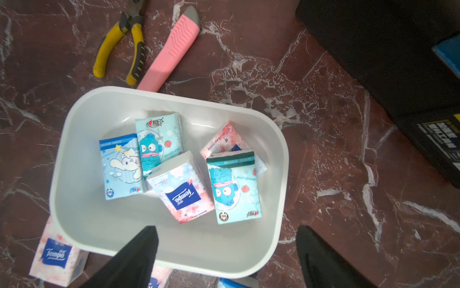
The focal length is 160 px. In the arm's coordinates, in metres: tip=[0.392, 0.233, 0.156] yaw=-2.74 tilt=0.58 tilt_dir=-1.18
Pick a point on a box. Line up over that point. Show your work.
Box: at (74, 124)
Where the gripper would land: (226, 199)
Gap right in the image ≈ -0.169 m
Gap up in the image ≈ 0.077 m
Image right, in the arm's axes = (cos(yaw), sin(yaw)) = (cos(-2.74), sin(-2.74)) = (-0.920, -0.391)
Image up, in the arm's axes = (-sin(yaw), cos(yaw)) = (0.391, -0.920)
Move = gap right × image right + gap up × image up = -0.169 × (-0.920, -0.391) + 0.077 × (0.391, -0.920) = (0.186, -0.005) m
Target = tip + move = (0.392, 0.233) + (0.186, -0.005) = (0.578, 0.228) m
Distance to move = √(0.186² + (-0.005)²) = 0.186 m
Lined up already (within 0.02 m)? 0.186 ≥ 0.02, so no
